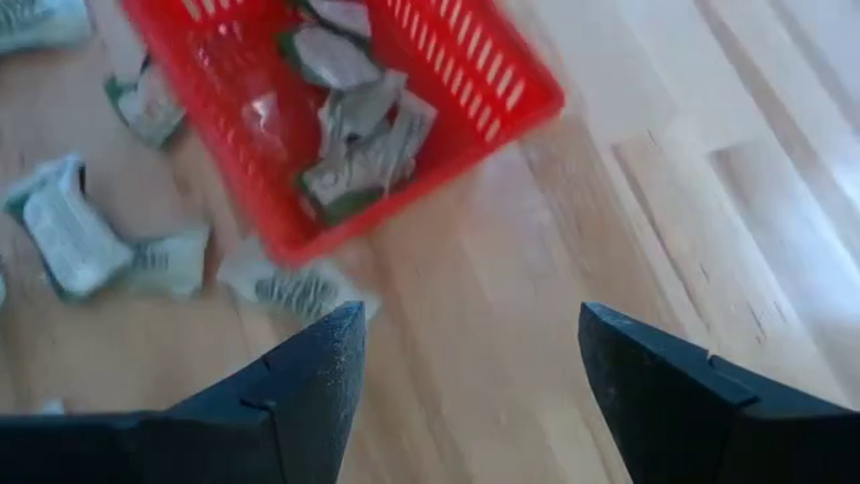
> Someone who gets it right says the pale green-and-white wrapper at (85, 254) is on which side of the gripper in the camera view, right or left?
left
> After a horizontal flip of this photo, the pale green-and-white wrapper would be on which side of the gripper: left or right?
right
